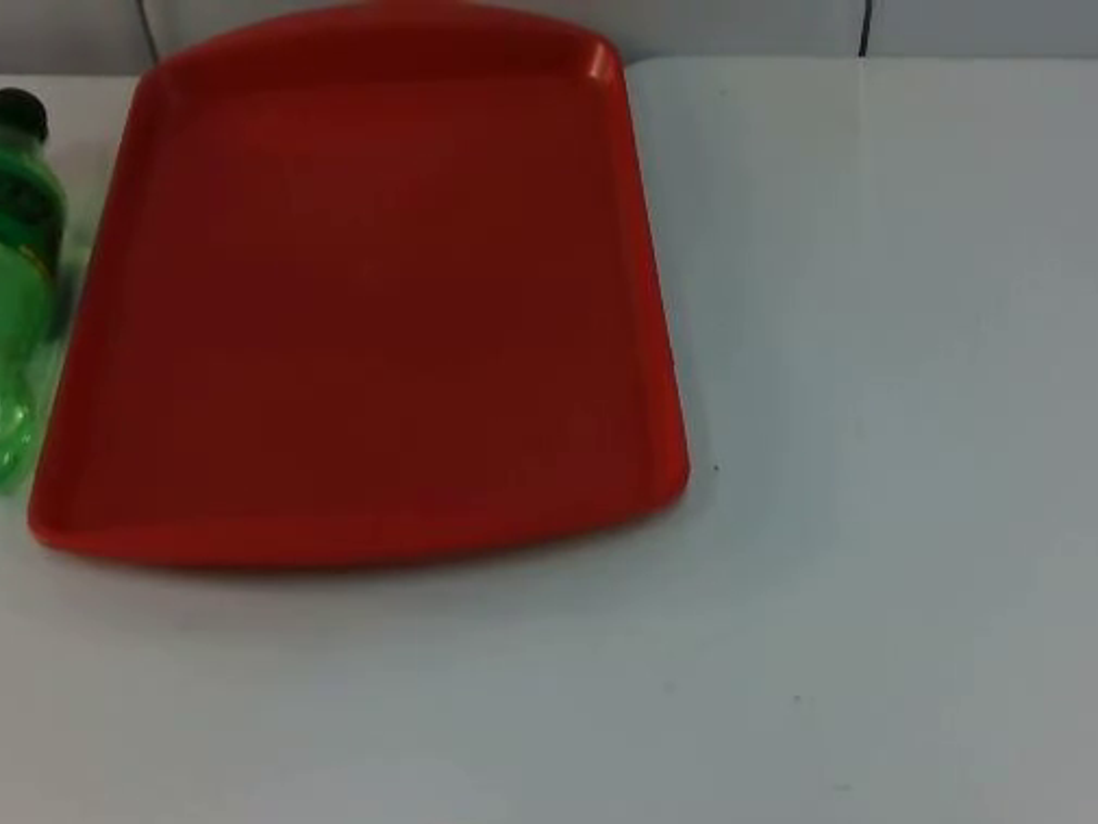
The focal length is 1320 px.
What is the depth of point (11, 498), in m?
0.531
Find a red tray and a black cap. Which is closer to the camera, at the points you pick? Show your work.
Red tray: pixel (370, 338), depth ≈ 58.3 cm
Black cap: pixel (14, 107), depth ≈ 64.5 cm
Compare the depths: 58.3 < 64.5
Closer to the camera: red tray
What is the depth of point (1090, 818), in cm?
42.3
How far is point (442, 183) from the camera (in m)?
0.655
